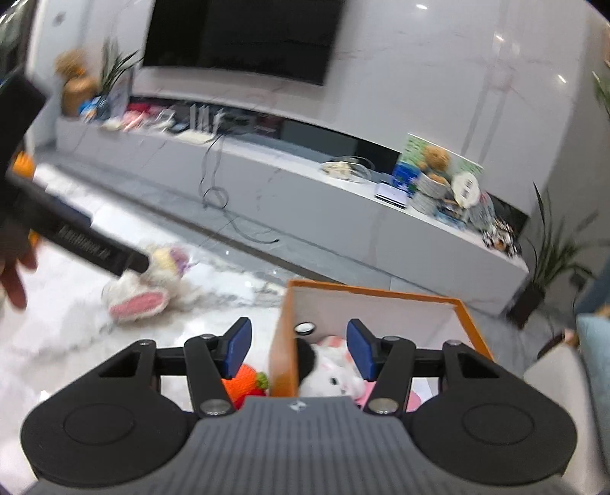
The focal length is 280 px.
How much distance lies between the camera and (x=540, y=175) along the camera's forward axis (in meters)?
1.009

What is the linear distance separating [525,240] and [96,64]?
3.173 m

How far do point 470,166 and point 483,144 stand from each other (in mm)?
133

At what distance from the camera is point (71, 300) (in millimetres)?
302

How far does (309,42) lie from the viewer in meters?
1.024

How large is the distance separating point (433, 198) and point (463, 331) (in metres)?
1.009

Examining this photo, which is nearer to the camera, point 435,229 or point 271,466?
point 271,466

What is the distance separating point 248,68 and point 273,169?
0.555 metres

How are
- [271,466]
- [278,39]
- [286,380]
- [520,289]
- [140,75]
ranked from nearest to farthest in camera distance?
[271,466], [286,380], [278,39], [520,289], [140,75]

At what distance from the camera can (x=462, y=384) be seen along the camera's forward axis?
0.198ft

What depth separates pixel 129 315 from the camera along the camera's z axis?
294mm

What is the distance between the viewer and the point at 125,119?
1.422 meters

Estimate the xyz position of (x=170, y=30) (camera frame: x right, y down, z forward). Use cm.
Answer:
(-76.6, -132.5, 113.9)

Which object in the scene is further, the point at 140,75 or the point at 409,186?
the point at 140,75

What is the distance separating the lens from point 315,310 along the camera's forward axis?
0.297 m

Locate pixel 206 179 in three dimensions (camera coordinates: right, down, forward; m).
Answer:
(-0.486, -0.397, 1.369)

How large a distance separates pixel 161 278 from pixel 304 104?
1269mm

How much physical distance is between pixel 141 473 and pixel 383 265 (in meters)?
1.310

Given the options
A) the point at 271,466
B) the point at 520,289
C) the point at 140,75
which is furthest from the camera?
the point at 140,75

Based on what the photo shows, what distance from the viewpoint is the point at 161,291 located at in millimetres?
307

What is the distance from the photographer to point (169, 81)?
142.1 centimetres

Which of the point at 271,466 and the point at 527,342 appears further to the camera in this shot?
the point at 527,342

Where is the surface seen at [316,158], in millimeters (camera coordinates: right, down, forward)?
(79, -526, 1457)
